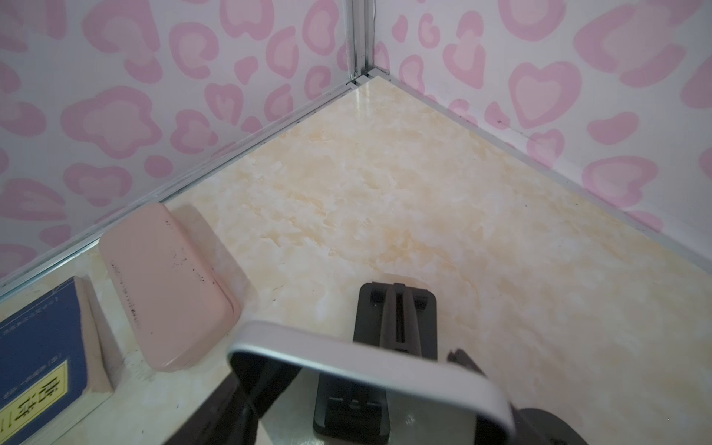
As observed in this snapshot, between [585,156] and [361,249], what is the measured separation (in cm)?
27.9

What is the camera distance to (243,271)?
0.844 feet

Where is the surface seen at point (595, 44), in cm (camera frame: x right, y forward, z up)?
(22.7, 23.4, 15.8)

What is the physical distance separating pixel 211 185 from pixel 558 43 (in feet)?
1.363

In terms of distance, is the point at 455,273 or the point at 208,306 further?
the point at 455,273

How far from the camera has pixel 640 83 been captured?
226 mm

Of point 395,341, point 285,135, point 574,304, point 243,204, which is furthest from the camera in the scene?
point 285,135

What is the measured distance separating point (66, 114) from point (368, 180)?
0.342 m

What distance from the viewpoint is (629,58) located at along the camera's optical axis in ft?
0.731

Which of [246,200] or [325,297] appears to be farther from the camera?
[246,200]

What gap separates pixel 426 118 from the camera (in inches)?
14.12

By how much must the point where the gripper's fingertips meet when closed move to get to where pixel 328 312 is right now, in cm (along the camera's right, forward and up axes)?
(-2.3, 13.8, -2.7)

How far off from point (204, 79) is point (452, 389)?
0.422 metres

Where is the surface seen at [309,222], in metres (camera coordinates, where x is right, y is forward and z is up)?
(-0.050, 0.283, 0.000)

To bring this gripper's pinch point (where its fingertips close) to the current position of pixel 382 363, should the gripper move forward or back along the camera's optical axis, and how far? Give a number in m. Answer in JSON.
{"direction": "back", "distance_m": 0.039}

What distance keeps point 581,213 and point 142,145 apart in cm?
54.4

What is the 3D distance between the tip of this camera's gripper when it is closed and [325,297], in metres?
0.149

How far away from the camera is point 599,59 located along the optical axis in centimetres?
23.7

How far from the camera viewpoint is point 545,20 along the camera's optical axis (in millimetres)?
252

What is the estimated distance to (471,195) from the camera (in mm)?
289

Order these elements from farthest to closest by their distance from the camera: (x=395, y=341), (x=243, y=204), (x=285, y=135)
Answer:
1. (x=285, y=135)
2. (x=243, y=204)
3. (x=395, y=341)

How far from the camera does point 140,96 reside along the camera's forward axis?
1.001ft

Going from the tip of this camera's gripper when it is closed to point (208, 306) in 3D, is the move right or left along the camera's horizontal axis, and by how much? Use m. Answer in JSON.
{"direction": "left", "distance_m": 0.122}

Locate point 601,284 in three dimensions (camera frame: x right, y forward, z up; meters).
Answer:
(0.230, 0.231, -0.054)

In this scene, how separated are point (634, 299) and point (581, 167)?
0.482 feet

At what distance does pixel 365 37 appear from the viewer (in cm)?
42.8
